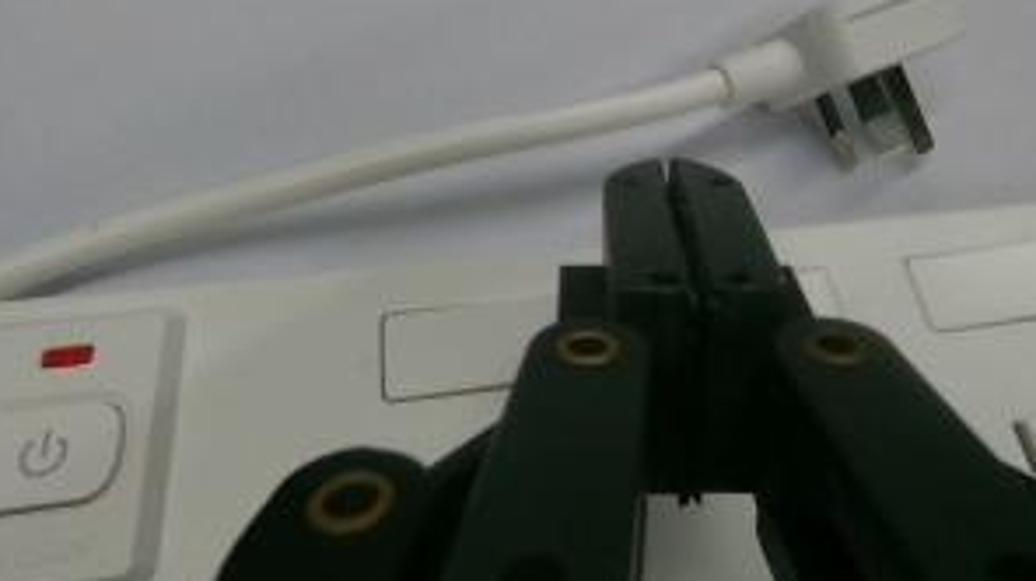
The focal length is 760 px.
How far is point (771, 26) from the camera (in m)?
0.194
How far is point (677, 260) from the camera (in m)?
0.084
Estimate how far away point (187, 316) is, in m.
0.115
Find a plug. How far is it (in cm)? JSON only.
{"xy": [883, 26], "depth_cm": 15.1}
